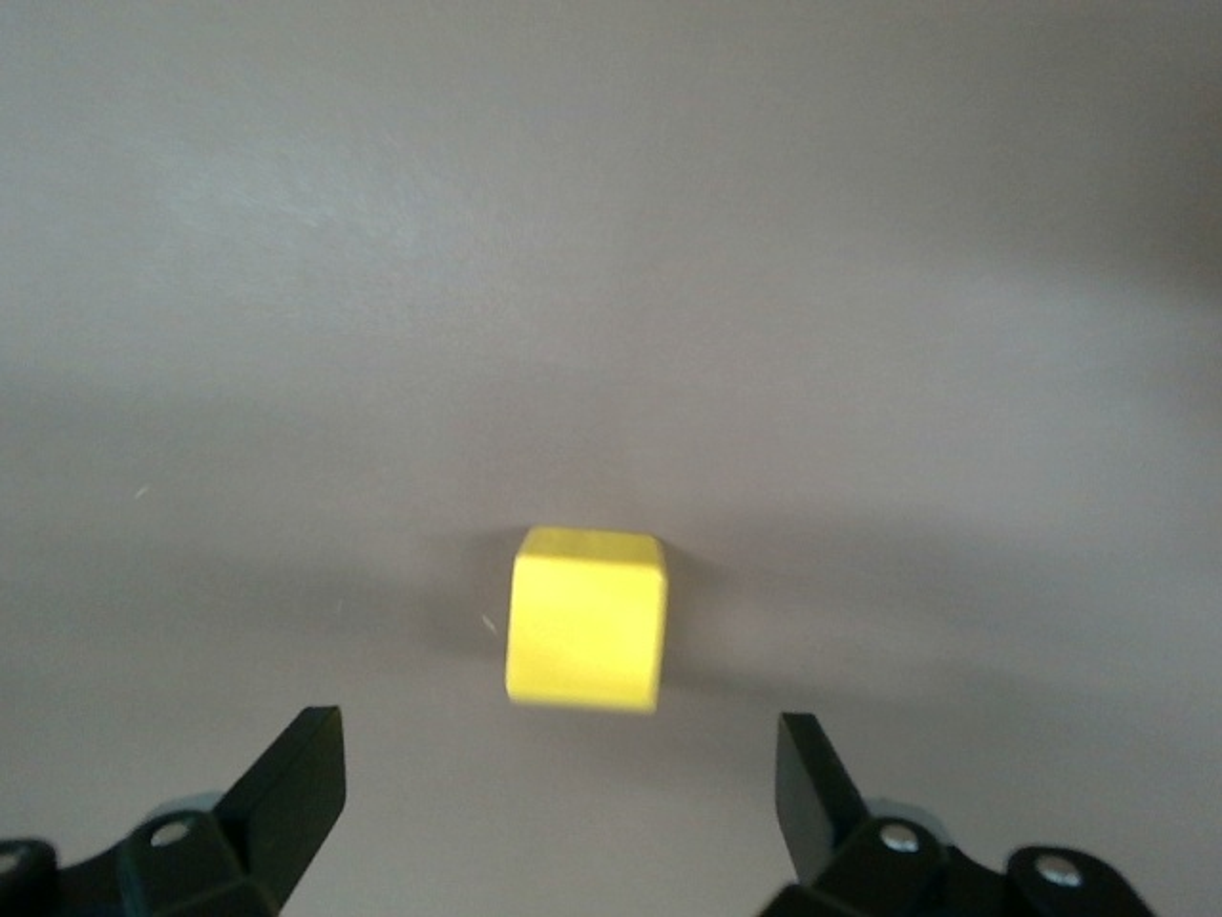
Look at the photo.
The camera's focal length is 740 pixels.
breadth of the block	2.0 inches
